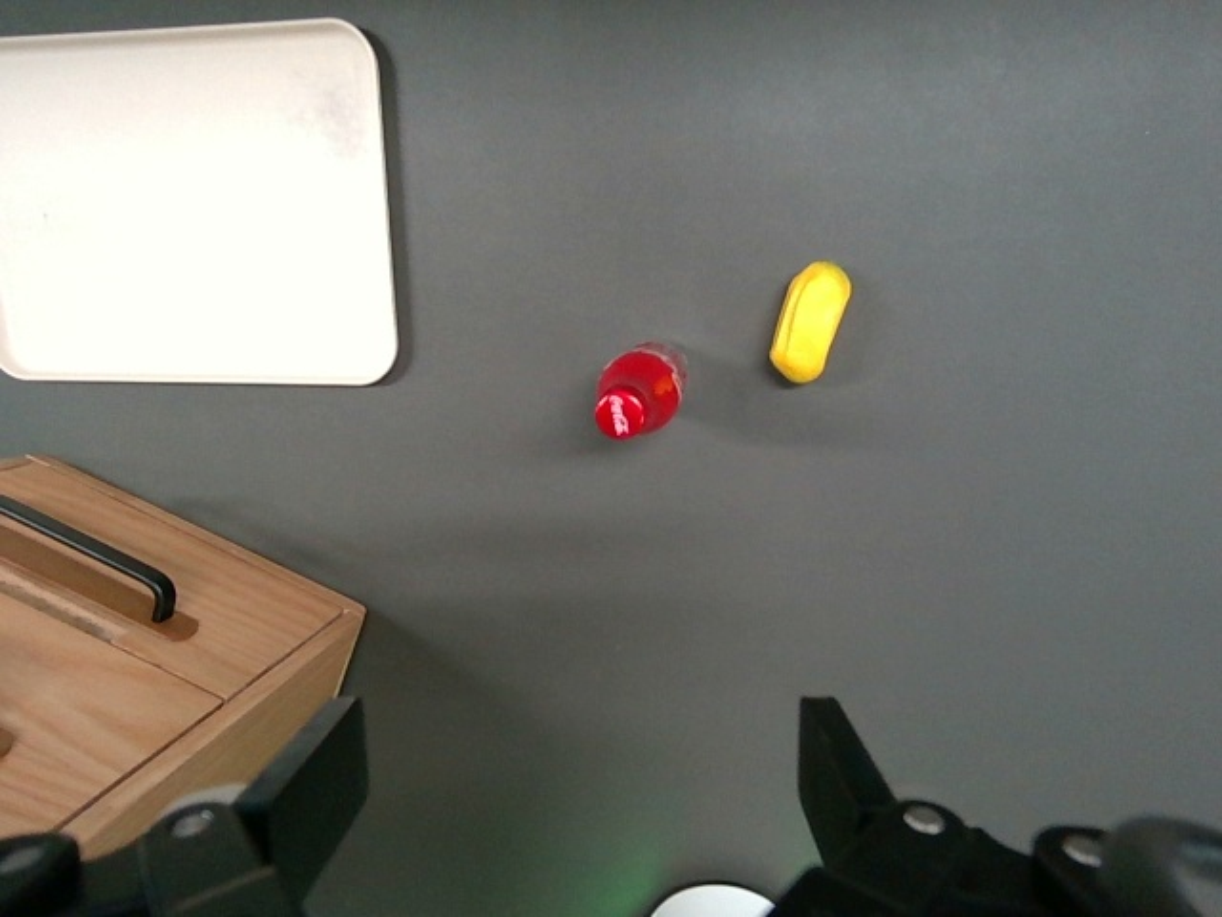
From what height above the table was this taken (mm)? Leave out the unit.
557
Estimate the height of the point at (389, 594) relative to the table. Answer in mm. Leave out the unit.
0
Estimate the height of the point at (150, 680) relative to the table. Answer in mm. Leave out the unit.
178
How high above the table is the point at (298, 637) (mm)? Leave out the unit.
77
